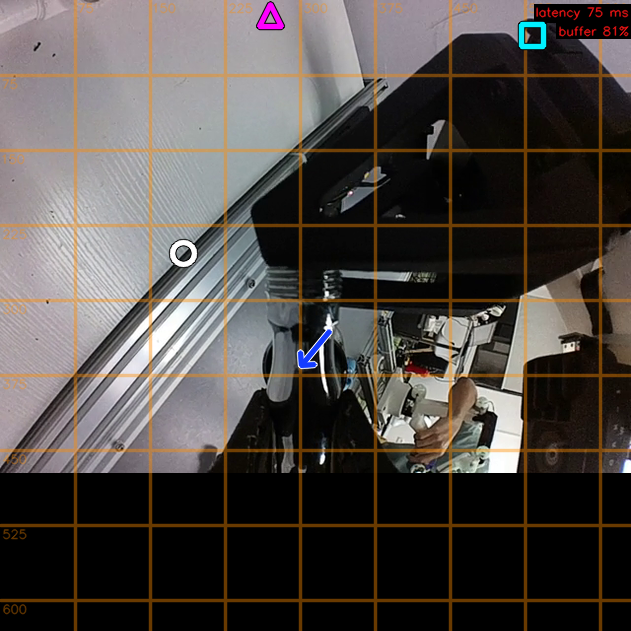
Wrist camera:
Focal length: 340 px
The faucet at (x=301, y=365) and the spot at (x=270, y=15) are 0.43 m apart.
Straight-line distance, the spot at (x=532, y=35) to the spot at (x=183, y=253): 0.33 m.
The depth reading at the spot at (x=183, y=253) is 0.33 m.
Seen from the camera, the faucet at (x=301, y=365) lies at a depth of 0.08 m.
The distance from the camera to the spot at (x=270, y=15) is 0.37 m.
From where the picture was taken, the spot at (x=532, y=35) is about 0.07 m away.
